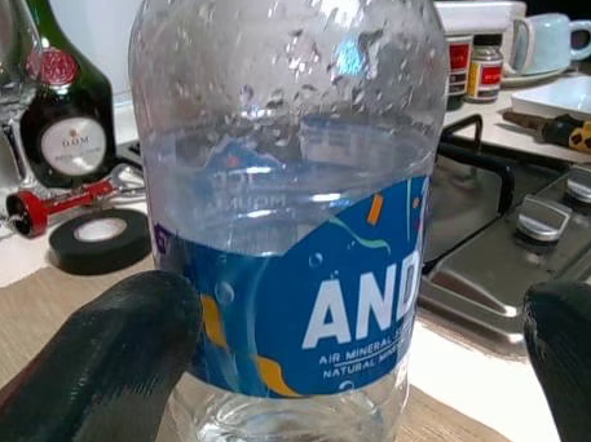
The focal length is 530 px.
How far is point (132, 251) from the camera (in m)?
0.373
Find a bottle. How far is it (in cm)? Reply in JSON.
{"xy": [290, 235], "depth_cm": 9.8}
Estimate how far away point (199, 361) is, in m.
0.116
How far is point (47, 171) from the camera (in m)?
0.477
